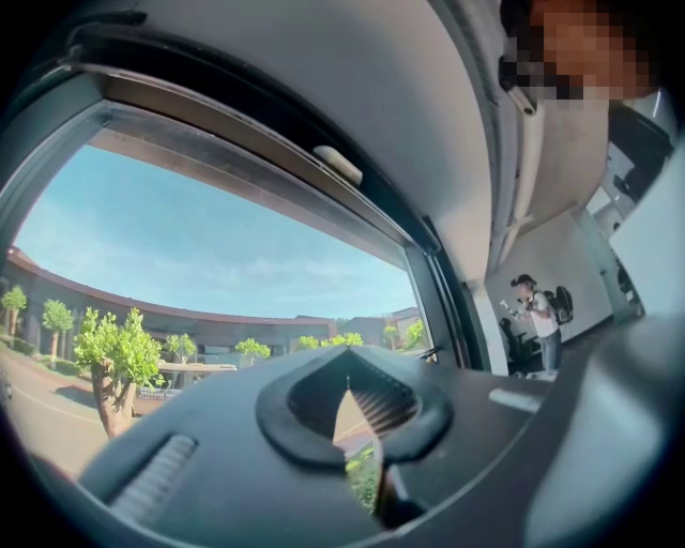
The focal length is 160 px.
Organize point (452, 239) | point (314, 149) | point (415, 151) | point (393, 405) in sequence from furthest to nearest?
1. point (452, 239)
2. point (415, 151)
3. point (314, 149)
4. point (393, 405)

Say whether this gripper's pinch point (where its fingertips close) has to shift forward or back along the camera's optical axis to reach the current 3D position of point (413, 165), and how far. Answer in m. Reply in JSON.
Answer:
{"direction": "forward", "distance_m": 0.216}

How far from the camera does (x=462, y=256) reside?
2.708 feet

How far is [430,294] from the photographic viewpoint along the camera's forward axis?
437 mm

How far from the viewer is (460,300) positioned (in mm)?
394

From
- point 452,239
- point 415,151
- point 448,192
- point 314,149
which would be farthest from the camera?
point 452,239

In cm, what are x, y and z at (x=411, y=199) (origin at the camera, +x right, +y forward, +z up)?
(19.8, 42.6, 21.1)

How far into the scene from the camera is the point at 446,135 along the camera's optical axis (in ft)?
0.821

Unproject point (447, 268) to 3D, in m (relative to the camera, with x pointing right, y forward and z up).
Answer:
(0.310, 0.432, 0.012)

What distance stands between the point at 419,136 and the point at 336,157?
24.2 cm

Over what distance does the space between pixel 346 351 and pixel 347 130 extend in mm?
350

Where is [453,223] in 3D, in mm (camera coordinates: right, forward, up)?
(420, 537, 188)

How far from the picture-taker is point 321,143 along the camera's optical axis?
0.495 feet

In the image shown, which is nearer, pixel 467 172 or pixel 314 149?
pixel 314 149

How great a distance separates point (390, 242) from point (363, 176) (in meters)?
0.277

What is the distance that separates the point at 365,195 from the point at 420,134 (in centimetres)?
21.9

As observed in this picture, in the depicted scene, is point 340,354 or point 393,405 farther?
point 340,354

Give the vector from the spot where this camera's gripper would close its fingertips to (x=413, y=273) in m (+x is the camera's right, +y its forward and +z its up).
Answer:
(0.214, 0.377, 0.049)

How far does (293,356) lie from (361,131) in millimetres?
364

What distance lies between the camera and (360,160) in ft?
0.615

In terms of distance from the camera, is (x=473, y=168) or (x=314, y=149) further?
(x=473, y=168)

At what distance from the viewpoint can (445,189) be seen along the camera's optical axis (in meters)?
0.394

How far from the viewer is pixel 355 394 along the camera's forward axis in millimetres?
95

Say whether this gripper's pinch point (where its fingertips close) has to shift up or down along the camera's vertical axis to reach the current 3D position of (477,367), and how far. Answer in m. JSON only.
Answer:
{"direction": "down", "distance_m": 0.203}

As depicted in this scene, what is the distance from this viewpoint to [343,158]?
0.169 meters

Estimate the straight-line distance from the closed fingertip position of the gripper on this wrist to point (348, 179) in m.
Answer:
0.193

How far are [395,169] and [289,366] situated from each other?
42.0cm
